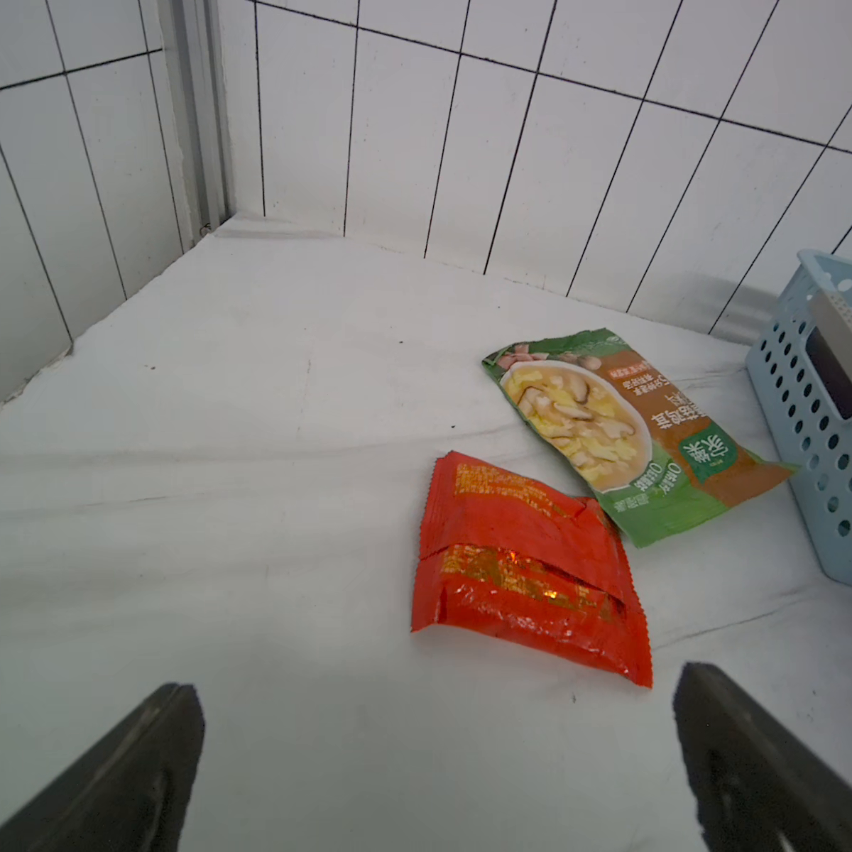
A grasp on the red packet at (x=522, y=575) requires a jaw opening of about 6.5cm.
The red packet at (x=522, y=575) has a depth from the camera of 18.3cm.
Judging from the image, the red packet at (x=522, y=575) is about 9.2cm long.
